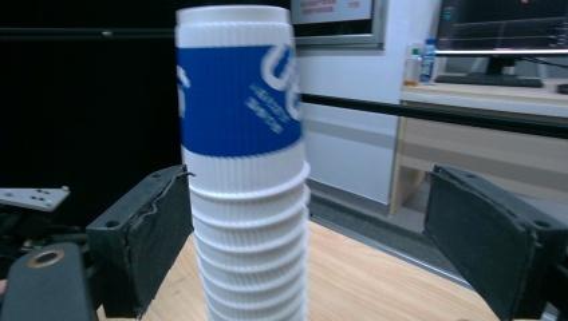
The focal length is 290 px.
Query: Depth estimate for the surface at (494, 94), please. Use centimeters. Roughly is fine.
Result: 126 cm
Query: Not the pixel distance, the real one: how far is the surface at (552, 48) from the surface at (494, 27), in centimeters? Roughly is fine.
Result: 27 cm
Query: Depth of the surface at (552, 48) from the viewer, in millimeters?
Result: 1359 mm
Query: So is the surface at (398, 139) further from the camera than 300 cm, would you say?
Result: nope
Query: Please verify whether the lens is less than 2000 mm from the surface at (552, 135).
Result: yep
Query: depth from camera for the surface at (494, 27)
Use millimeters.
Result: 1470 mm
